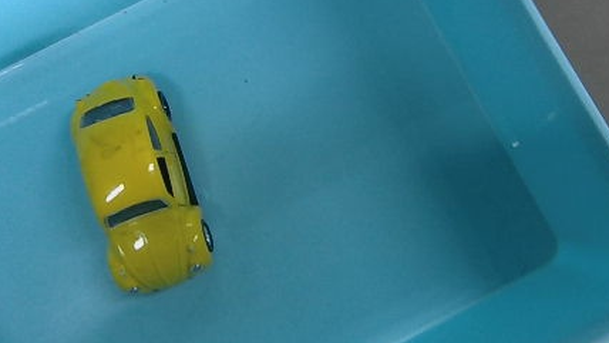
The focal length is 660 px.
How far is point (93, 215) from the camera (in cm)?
37.1
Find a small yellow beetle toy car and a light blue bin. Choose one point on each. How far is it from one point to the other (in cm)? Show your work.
Small yellow beetle toy car: pixel (127, 143), depth ≈ 33.0 cm
Light blue bin: pixel (440, 232), depth ≈ 35.6 cm
Gap in the image plane ≈ 17.0 cm
Depth gap = 35.6 − 33.0 = 2.6 cm
Total distance = √(gap in the image plane² + depth gap²) = √(17.0² + 2.6²) = 17.2 cm
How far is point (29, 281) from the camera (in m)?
0.37
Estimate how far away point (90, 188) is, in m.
0.33
